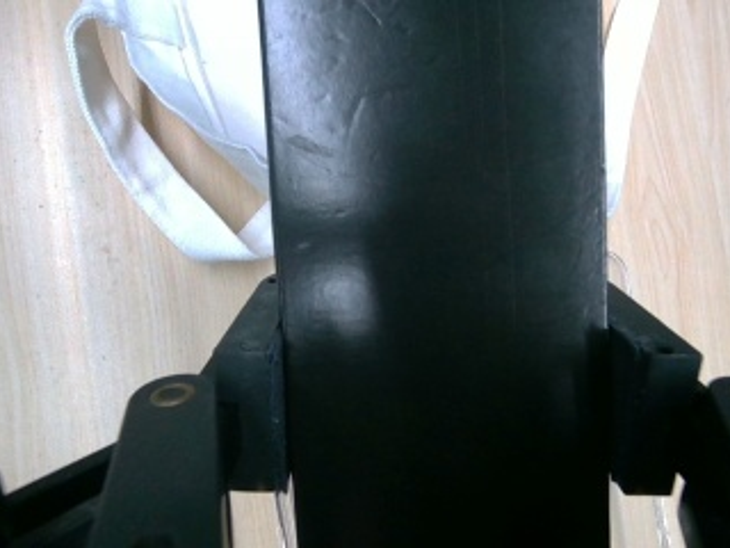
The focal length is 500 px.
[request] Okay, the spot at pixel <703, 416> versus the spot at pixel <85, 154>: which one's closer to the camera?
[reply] The spot at pixel <703, 416> is closer to the camera.
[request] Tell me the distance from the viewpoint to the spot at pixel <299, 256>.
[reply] It's roughly 7.6 centimetres from the lens.
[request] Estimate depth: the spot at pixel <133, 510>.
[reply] About 5.0 centimetres.
